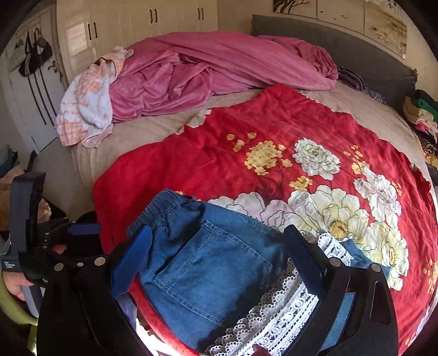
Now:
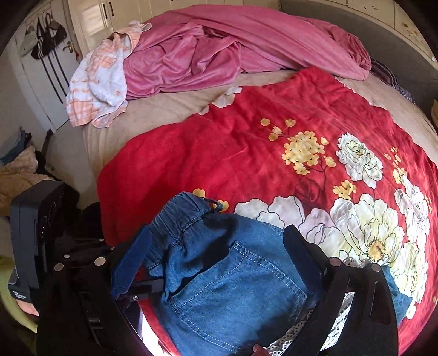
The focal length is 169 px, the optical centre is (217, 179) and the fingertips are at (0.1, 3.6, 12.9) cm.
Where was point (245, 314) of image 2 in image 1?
[222, 284]
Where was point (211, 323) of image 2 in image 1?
[194, 293]
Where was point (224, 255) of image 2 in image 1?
[198, 229]
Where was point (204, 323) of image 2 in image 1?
[189, 294]
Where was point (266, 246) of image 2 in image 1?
[231, 225]
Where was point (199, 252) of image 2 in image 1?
[179, 231]
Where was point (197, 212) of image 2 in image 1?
[177, 201]
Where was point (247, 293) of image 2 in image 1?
[221, 264]
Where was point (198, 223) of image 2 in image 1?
[178, 207]
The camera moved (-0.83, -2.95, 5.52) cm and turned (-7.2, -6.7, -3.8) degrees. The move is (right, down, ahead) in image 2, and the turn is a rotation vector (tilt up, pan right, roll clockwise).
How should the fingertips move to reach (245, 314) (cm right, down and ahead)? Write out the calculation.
Same point in image 1: (222, 284)
Lens distortion: too large to triangulate
Estimated depth ≈ 11.9 cm
Right of the camera ≈ 2.6 cm
Down from the camera ≈ 12.6 cm
Offset = (right, down, depth) − fingertips = (2.6, 12.6, 11.9) − (0.1, 3.6, 12.9) = (2.5, 9.0, -1.0) cm
Between the fingers? no
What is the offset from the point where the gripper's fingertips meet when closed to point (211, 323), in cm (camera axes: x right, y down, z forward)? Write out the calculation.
Same point in image 1: (194, 293)
Lens distortion: too large to triangulate
Estimated depth ≈ 11.3 cm
Right of the camera ≈ -0.5 cm
Down from the camera ≈ 13.2 cm
Offset = (right, down, depth) − fingertips = (-0.5, 13.2, 11.3) − (0.1, 3.6, 12.9) = (-0.6, 9.6, -1.6) cm
Between the fingers? no
